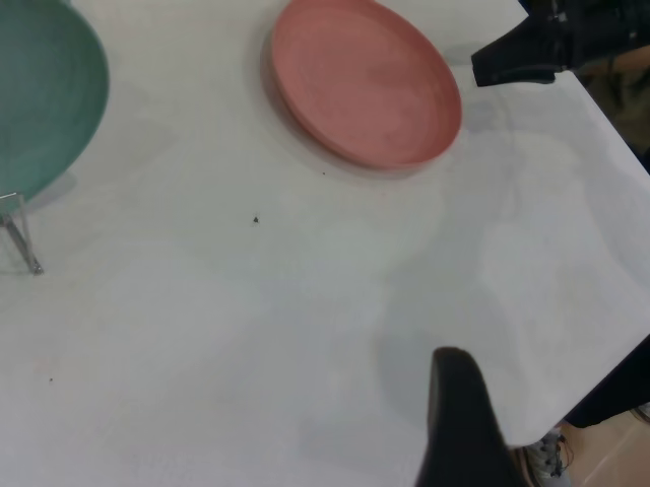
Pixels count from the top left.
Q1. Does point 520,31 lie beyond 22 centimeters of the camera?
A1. yes

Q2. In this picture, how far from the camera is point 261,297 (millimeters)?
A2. 443 millimeters

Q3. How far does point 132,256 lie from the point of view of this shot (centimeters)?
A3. 41.8 centimeters

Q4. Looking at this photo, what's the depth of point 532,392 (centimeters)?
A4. 51.0 centimeters

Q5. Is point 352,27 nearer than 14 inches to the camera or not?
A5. no

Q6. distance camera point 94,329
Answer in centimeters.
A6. 38.7 centimeters

